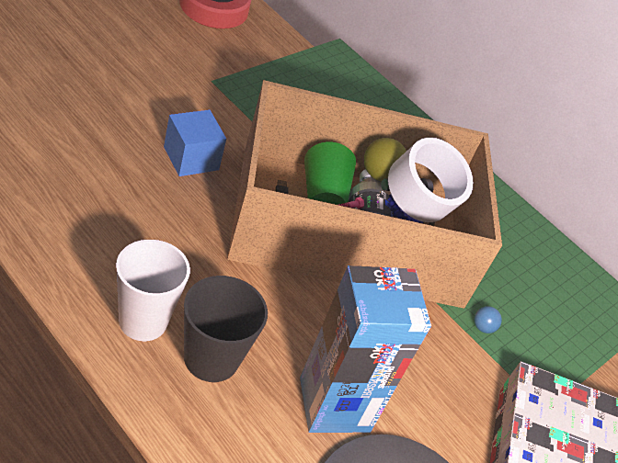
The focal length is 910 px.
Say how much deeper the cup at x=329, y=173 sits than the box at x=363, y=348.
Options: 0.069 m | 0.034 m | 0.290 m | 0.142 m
0.290 m
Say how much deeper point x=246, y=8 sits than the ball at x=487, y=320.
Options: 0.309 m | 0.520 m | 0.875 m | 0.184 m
0.309 m
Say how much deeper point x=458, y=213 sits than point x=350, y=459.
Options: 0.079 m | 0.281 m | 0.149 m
0.281 m
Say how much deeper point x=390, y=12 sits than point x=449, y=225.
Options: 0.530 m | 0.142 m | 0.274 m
0.530 m
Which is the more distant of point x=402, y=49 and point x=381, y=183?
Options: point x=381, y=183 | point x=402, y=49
point x=402, y=49
